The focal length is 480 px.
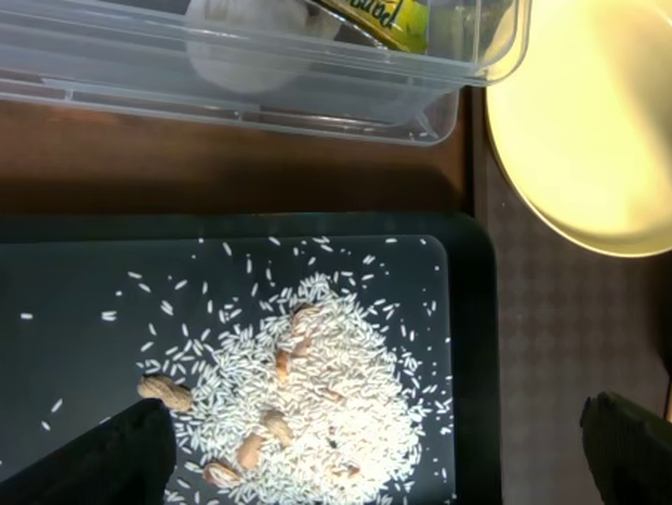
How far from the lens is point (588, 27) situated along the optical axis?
0.296 meters

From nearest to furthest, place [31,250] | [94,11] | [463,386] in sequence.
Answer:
[94,11], [31,250], [463,386]

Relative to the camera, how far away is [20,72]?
24.3 centimetres

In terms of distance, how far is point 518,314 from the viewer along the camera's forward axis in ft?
0.934

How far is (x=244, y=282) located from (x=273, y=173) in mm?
62

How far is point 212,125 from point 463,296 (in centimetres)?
16.7

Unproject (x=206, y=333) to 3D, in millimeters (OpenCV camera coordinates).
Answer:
(-66, 42, 257)

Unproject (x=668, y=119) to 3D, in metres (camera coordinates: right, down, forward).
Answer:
(0.221, -0.088, 0.301)

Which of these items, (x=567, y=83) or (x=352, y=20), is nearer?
(x=352, y=20)

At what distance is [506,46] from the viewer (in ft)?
0.584

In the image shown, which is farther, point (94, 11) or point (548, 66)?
point (548, 66)

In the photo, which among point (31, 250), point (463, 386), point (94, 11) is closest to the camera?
point (94, 11)

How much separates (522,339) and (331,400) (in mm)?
121

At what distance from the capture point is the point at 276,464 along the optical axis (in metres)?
0.259

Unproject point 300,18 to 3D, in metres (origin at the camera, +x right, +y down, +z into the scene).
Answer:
(-0.018, -0.119, 0.246)

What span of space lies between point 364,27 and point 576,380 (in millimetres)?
243

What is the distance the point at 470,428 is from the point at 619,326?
0.393 feet

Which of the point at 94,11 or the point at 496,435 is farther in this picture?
the point at 496,435

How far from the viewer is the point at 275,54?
17.7 cm

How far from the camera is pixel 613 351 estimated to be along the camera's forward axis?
0.963 feet

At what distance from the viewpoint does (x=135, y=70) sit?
229 mm

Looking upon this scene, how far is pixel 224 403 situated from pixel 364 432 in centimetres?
7.7

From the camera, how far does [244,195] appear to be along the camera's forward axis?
10.43 inches
